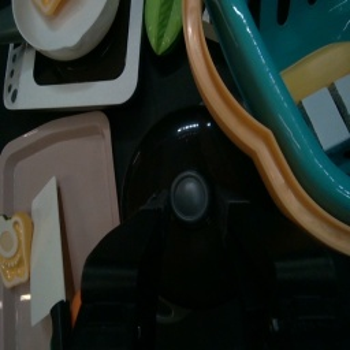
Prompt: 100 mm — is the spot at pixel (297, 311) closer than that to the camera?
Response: Yes.

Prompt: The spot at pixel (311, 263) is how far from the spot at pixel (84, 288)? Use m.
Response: Approximately 0.076 m.

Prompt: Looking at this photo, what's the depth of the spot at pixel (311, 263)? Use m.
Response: Approximately 0.069 m.

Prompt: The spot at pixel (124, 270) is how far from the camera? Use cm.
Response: Approximately 7.4 cm.

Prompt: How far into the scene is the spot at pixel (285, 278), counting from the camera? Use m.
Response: Approximately 0.069 m.

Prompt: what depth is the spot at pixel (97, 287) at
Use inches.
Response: Approximately 2.8 in.

